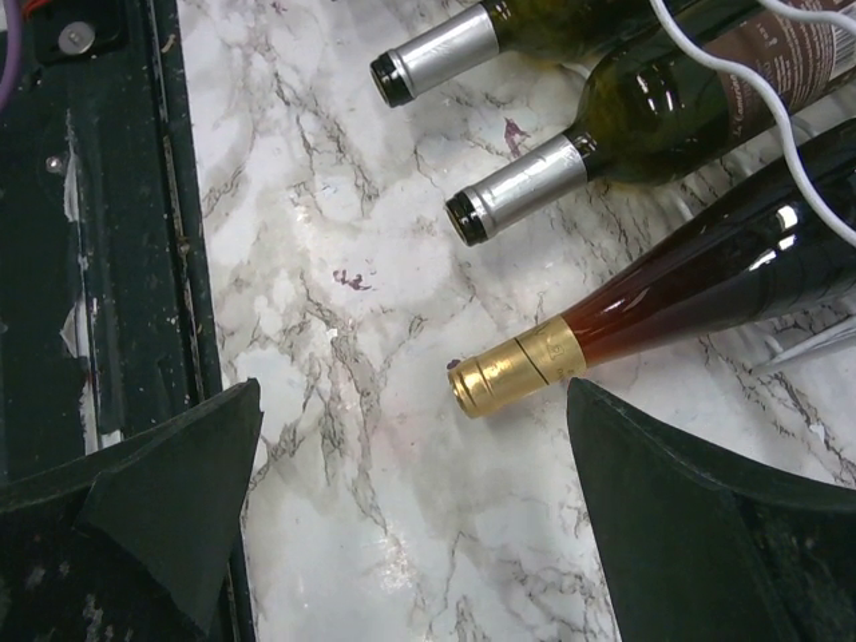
### A curtain is raised over the photo from its bottom edge. Which of the olive-green wine bottle at x=551, y=30 or the gold cap at x=545, y=355 gets covered first?
the gold cap

### If a wipe transition reveals the image starting from the right edge, is the gripper revealed before or after the olive-green wine bottle at x=551, y=30?
after

